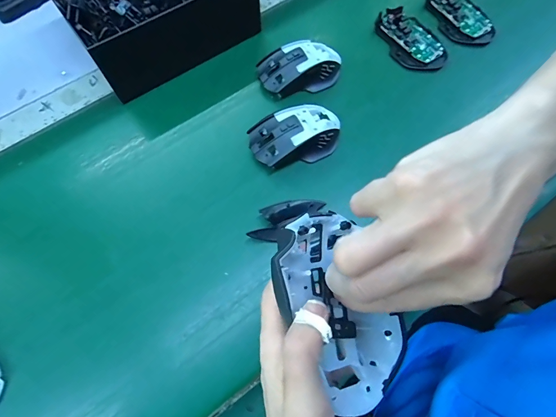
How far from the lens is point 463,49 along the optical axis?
459mm

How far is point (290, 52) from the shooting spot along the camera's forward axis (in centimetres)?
41.1

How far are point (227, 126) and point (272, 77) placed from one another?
0.282 feet

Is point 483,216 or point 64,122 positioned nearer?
point 483,216

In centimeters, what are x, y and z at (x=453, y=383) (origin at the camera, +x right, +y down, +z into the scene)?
(14.2, 14.1, 25.8)

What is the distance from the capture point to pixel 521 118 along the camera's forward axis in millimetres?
156

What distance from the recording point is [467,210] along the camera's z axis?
0.135 meters

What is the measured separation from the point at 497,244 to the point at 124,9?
0.444 m

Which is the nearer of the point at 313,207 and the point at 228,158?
the point at 313,207

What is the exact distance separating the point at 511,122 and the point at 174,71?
409 mm

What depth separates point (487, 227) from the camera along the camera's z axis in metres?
0.134

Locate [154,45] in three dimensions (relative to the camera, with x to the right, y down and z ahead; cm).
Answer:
(-15.8, -20.7, 40.3)

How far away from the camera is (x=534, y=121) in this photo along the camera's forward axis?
0.156 meters

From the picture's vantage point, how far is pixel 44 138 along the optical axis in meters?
0.404

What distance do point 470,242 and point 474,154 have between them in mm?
44

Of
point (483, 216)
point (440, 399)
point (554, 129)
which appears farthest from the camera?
point (440, 399)

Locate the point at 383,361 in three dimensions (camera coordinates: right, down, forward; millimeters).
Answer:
(64, 93, 193)

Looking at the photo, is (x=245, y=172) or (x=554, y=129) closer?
(x=554, y=129)

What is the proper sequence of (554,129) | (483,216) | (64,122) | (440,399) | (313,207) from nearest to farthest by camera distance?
(483,216) < (554,129) < (440,399) < (313,207) < (64,122)

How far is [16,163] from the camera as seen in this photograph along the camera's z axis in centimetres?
39.1

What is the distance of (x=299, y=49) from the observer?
0.413 metres

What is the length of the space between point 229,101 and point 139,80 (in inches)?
4.63

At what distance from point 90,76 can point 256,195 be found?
28.5 cm
